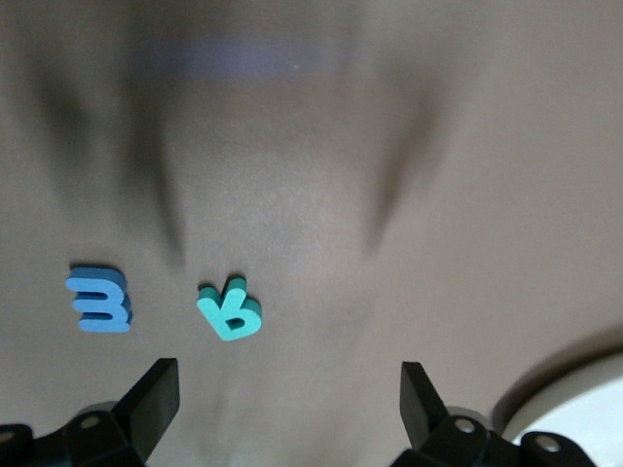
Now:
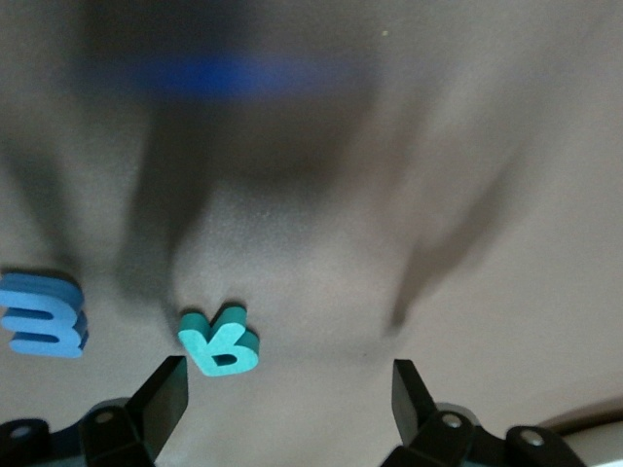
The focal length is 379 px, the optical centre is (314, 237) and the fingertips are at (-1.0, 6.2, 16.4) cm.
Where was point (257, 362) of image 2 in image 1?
[261, 323]
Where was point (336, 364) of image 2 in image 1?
[326, 323]
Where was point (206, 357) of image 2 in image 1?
[221, 322]
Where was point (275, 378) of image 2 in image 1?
[279, 337]
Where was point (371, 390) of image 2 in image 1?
[363, 348]
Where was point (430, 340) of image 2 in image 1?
[399, 292]
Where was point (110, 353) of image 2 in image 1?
[149, 325]
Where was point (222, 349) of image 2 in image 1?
[231, 314]
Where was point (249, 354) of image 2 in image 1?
[253, 316]
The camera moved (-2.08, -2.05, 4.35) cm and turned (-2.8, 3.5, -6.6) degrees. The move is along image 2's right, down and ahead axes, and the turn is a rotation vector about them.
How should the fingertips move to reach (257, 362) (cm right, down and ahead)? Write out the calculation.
Match in image 1: (261, 323)
Lens distortion: small
Corrected for the turn = (261, 323) rotated by (2.8, -3.5, 6.6) degrees = (229, 297)
Shift in y = 297 − 362 = -65 px
Pixels from centre = 297 − 237 = 60 px
Depth = (focal length × move down − pixels from centre × move ahead) / shift = (379 × (-2.05) − 60 × 4.35) / (-65) = (-776.95 − 261) / (-65) = -1037.95 / (-65) = 16.0 cm
Right of the camera = (x − centre x) × depth / focal length = (257 − 314) × 16.0 / 379 = -2.4 cm
Down from the camera = (y − centre y) × depth / focal length = (362 − 237) × 16.0 / 379 = 5.3 cm
Offset = (right, down, depth) − fingertips = (-2.4, 5.3, 16.0) − (-1.0, 6.2, 16.4) = (-1.4, -0.9, -0.4) cm
Between the fingers? yes
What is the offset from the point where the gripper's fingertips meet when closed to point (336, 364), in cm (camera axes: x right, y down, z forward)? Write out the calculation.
Match in image 1: (326, 323)
Lens distortion: small
Corrected for the turn = (326, 323) rotated by (2.8, -3.5, 6.6) degrees = (294, 303)
Shift in y = 303 − 364 = -61 px
Pixels from centre = 303 − 237 = 66 px
Depth = (focal length × move down − pixels from centre × move ahead) / shift = (379 × (-2.05) − 66 × 4.35) / (-61) = (-776.95 − 287.1) / (-61) = -1064.05 / (-61) = 17.4 cm
Right of the camera = (x − centre x) × depth / focal length = (336 − 314) × 17.4 / 379 = 1.0 cm
Down from the camera = (y − centre y) × depth / focal length = (364 − 237) × 17.4 / 379 = 5.8 cm
Offset = (right, down, depth) − fingertips = (1.0, 5.8, 17.4) − (-1.0, 6.2, 16.4) = (2.0, -0.4, 1.0) cm
Between the fingers? maybe
